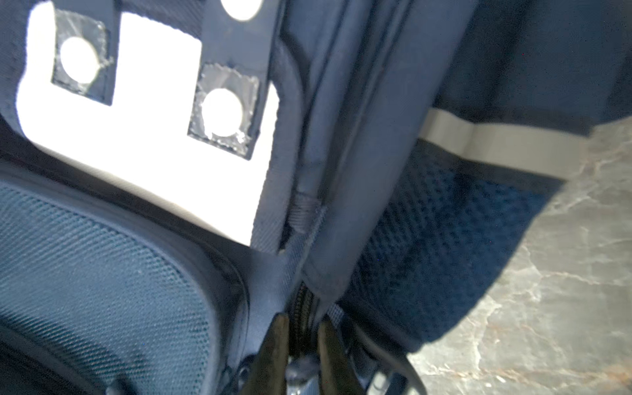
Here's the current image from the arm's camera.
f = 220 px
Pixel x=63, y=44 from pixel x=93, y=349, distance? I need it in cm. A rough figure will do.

About 12 cm, straight-line.

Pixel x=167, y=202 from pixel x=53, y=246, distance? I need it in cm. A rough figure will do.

About 5 cm, straight-line.

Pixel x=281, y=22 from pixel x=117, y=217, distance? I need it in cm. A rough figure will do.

About 9 cm, straight-line.

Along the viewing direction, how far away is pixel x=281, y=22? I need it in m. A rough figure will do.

Somewhere near 0.06 m.

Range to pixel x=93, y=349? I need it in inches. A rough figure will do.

Depth: 4 in.

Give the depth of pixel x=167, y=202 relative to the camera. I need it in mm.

I'd say 83 mm.

